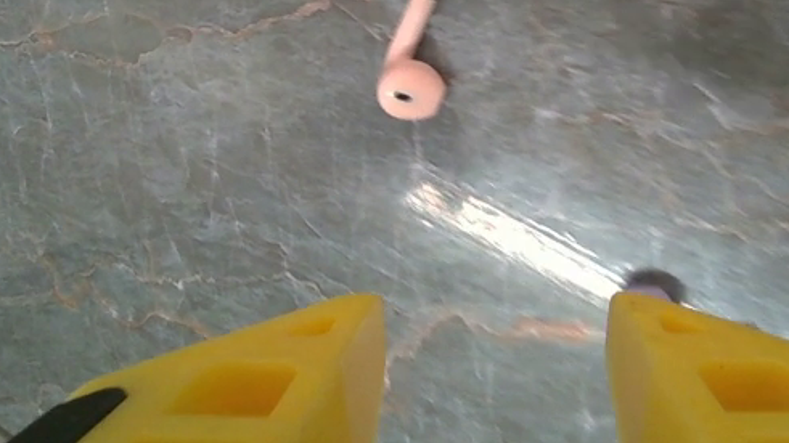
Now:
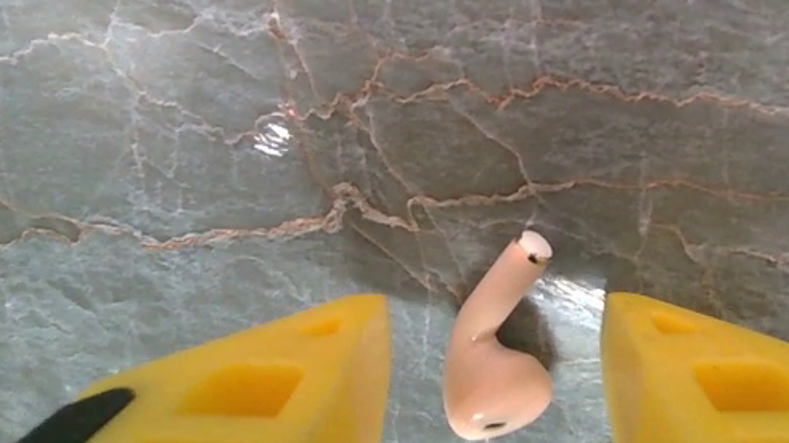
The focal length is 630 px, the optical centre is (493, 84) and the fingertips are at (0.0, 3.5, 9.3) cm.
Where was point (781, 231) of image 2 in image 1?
out of view
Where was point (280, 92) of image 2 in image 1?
out of view
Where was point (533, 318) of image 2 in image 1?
[435, 49]
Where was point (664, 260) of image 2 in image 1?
out of view
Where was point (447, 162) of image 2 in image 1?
out of view
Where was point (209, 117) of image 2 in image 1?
out of view
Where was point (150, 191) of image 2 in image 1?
[229, 0]
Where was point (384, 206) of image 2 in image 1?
out of view
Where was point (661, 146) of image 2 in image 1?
out of view
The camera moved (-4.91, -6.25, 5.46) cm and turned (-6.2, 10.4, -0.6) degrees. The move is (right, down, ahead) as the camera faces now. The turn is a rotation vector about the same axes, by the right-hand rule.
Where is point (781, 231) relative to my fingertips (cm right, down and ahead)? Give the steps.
Same point in image 1: out of view, so can't triangulate
Depth by eye ≈ 8.5 cm
Right of the camera = (x − centre x) × depth ÷ focal length = (781 − 493) × 8.5 ÷ 630 = 3.9 cm
Down from the camera = (y − centre y) × depth ÷ focal length = (231 − 84) × 8.5 ÷ 630 = 2.0 cm
Offset = (right, down, depth) − fingertips = (3.9, 2.0, 8.5) − (0.0, 3.5, 9.3) = (3.9, -1.5, -0.8) cm
Between the fingers? maybe
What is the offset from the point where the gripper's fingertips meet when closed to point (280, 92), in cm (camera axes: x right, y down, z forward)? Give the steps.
Same point in image 1: out of view, so can't triangulate
Depth by eye ≈ 9.6 cm
Right of the camera = (x − centre x) × depth ÷ focal length = (280 − 493) × 9.6 ÷ 630 = -3.2 cm
Down from the camera = (y − centre y) × depth ÷ focal length = (92 − 84) × 9.6 ÷ 630 = 0.1 cm
Offset = (right, down, depth) − fingertips = (-3.2, 0.1, 9.6) − (0.0, 3.5, 9.3) = (-3.2, -3.4, 0.3) cm
Between the fingers? no
